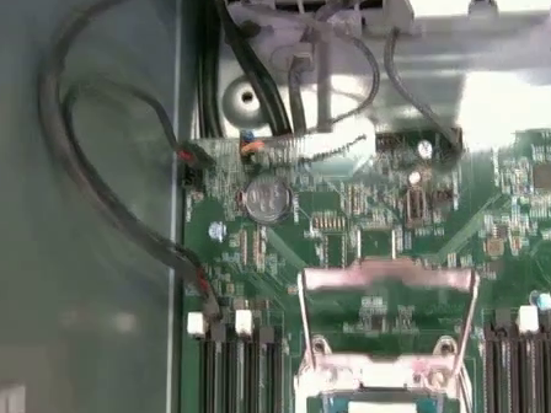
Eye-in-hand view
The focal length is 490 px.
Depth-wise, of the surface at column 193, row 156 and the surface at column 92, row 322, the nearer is the surface at column 92, row 322.
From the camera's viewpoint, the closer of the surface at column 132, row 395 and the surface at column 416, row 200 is the surface at column 132, row 395.
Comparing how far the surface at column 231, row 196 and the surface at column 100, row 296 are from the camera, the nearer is the surface at column 100, row 296.
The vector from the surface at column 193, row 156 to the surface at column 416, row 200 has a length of ten centimetres.
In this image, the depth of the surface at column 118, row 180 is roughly eighteen centimetres.
